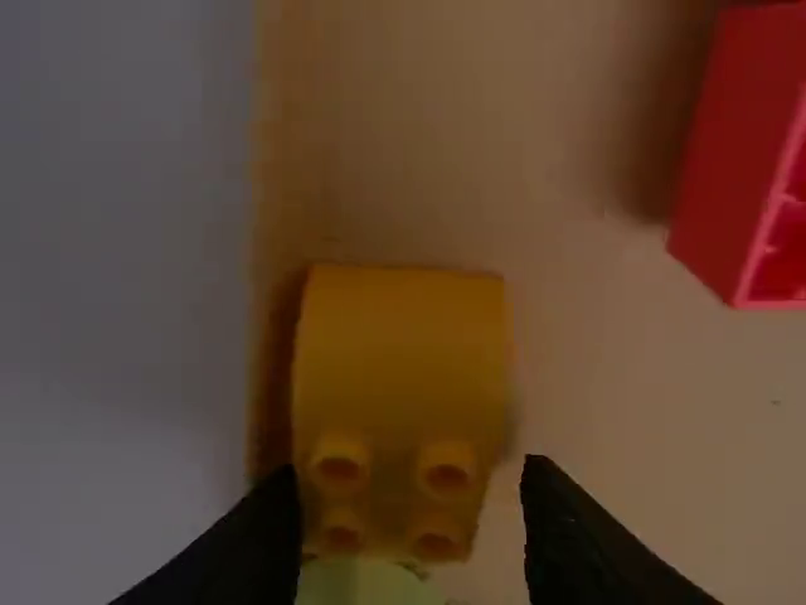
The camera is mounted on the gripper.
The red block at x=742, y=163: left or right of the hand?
Right, I think.

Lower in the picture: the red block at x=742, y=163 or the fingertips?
The fingertips are lower in the picture.

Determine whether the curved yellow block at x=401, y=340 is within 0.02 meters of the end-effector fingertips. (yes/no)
no

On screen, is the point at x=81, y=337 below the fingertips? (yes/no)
No.

